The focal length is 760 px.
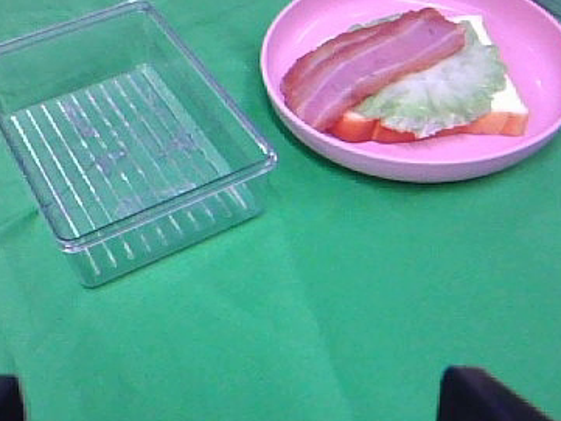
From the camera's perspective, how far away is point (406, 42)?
20.93 inches

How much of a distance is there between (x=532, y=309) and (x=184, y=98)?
262 millimetres

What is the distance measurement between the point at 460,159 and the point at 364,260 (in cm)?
8.3

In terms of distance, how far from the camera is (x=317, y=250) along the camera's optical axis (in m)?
0.45

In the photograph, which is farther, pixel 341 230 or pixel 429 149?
pixel 429 149

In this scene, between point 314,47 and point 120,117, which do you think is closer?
point 120,117

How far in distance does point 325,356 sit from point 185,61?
0.22 meters

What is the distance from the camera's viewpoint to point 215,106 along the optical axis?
1.591 feet

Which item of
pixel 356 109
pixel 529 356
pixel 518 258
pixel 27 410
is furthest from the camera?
pixel 356 109

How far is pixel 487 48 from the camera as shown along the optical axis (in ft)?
1.75

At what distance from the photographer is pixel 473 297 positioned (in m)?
0.43

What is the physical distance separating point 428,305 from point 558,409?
3.22 inches

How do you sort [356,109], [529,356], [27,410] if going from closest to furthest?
[27,410], [529,356], [356,109]

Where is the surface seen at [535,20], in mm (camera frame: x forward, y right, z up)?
(558, 178, 133)

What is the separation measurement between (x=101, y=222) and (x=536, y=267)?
0.838ft

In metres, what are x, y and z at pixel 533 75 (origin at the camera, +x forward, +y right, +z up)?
(0.546, 0.173, 0.093)

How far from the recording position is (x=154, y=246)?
0.43 m

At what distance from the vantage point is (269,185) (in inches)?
19.21

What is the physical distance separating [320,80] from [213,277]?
0.16 m

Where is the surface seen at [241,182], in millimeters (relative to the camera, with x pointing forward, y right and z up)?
(429, -22, 16)

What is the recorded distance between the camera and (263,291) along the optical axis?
0.43m

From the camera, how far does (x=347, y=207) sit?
0.48 m

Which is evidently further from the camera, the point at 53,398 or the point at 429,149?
the point at 429,149
